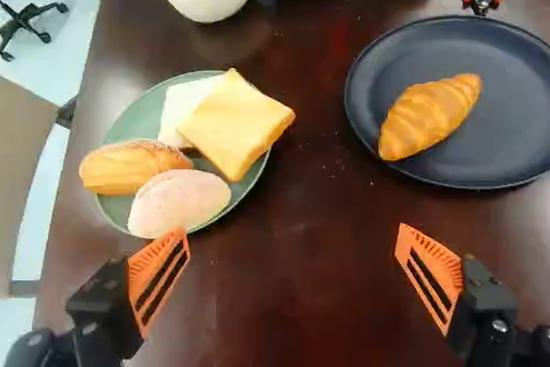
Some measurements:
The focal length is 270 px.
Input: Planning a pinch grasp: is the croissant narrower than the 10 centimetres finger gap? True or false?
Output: True.
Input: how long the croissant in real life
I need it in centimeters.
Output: Measured end to end, the croissant is approximately 12.8 centimetres.
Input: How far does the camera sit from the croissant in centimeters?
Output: Seen from the camera, the croissant lies at a depth of 26.7 centimetres.
